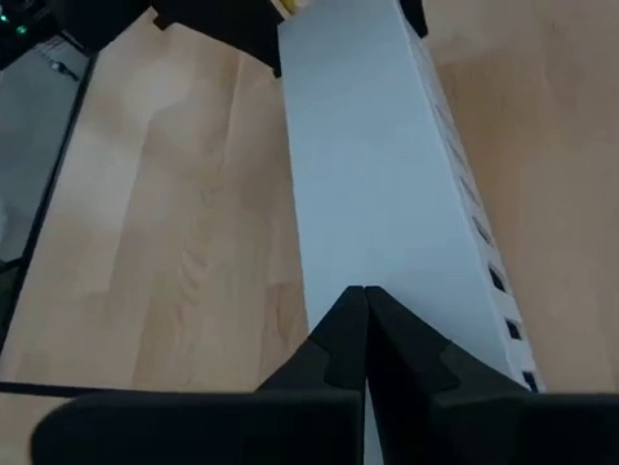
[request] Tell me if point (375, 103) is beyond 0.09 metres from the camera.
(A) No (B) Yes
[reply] B
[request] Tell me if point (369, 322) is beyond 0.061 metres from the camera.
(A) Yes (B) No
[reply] A
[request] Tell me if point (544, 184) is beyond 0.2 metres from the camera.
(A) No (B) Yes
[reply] A
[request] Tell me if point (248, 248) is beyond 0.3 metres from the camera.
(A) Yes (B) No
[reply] B
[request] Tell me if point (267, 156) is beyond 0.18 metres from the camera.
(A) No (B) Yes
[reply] B
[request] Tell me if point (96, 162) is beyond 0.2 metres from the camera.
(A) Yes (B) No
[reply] A
